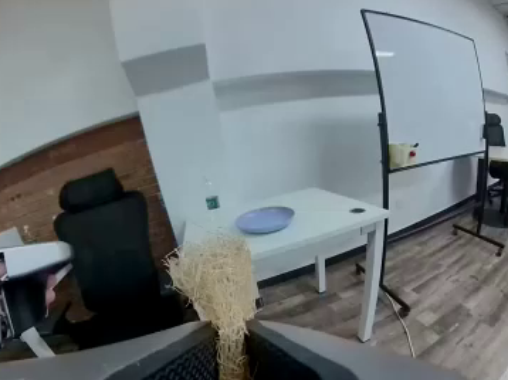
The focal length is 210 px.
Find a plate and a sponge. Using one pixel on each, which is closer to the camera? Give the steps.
Plate: at (263, 220), depth ≈ 92.5 cm
Sponge: at (217, 274), depth ≈ 9.5 cm
Comparison: 9.5 < 92.5
Answer: sponge
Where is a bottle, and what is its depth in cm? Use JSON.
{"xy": [212, 196], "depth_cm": 100.8}
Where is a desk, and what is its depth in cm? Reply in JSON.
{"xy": [342, 223], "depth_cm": 70.6}
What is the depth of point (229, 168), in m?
1.172
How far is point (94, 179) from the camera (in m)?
0.975
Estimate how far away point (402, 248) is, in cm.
155.1
